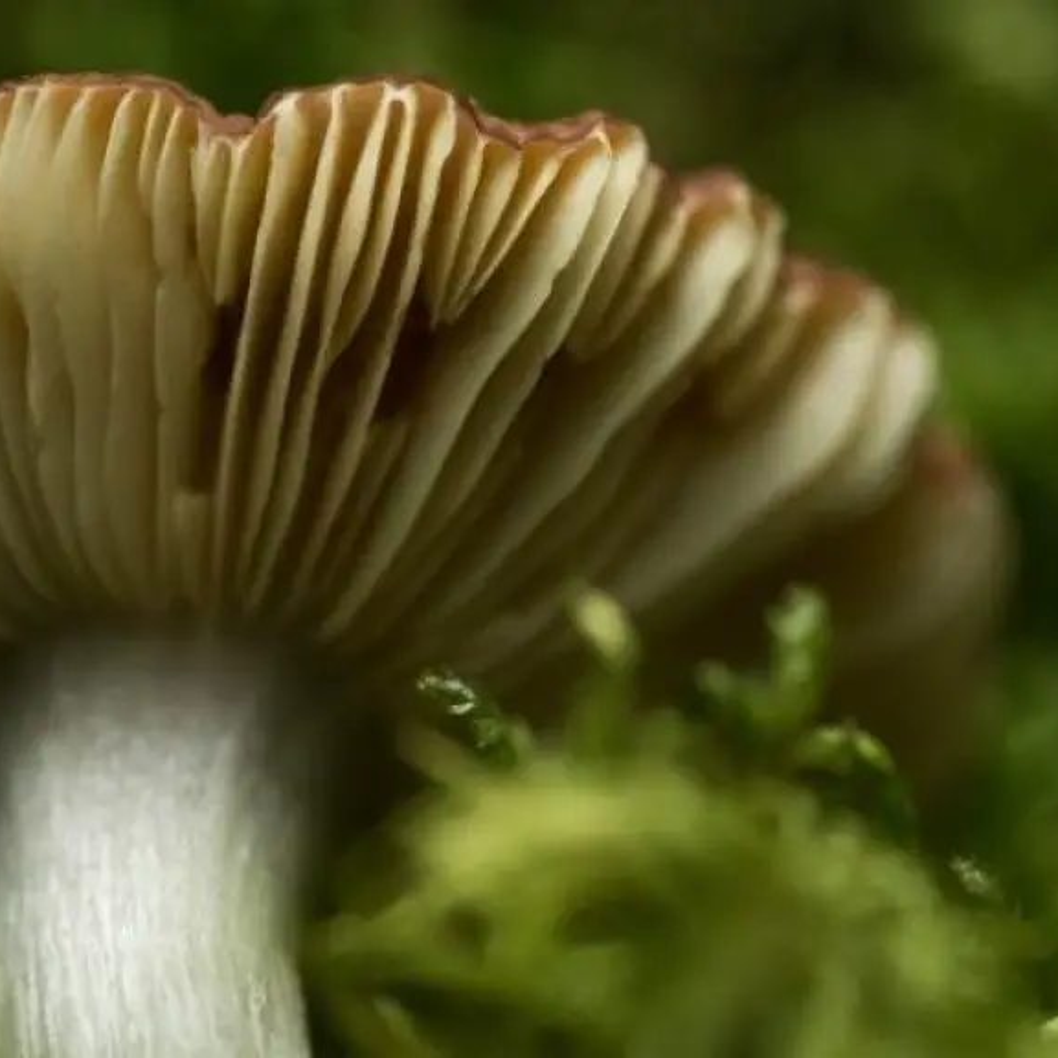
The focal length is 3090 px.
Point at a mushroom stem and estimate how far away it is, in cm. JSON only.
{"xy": [147, 851], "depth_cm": 13.2}
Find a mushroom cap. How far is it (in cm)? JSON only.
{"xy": [184, 381], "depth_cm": 12.4}
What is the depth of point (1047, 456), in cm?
17.9
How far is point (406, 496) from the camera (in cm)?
12.9
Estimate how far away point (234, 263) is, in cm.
12.0
